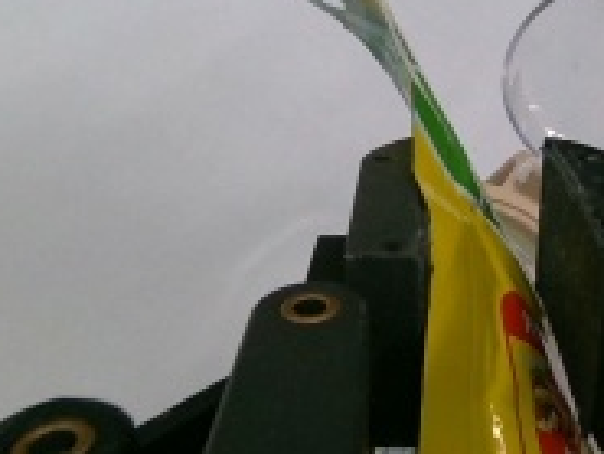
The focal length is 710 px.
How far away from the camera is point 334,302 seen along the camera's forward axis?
3.00 inches

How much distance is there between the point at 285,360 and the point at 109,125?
0.27 m

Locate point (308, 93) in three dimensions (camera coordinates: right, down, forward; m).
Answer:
(0.004, -0.065, 0.343)

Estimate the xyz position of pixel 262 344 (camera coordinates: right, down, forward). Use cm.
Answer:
(-0.3, 1.1, 7.0)

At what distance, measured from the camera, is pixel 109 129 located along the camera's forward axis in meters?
0.32

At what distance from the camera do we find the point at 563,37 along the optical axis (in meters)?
0.19

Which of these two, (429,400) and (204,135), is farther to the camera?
(204,135)

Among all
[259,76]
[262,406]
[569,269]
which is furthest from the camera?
[259,76]

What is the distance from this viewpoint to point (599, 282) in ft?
0.25

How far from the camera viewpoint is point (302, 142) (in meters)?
0.33

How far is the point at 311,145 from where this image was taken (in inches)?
13.09

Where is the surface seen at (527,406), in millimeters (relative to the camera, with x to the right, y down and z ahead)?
(26, 21, 80)

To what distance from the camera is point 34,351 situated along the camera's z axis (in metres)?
0.28

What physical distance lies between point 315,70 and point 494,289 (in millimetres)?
273

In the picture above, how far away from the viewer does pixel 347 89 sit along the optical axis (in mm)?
348

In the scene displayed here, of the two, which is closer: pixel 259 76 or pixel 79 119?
pixel 79 119

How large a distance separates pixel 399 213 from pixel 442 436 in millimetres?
27

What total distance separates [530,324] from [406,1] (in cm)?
31.8

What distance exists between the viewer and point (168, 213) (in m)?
0.31

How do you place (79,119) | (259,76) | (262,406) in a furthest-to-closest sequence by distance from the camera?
(259,76) → (79,119) → (262,406)

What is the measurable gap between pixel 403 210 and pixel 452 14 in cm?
32.0

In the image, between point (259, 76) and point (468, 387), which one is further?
point (259, 76)

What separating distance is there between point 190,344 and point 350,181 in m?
0.10
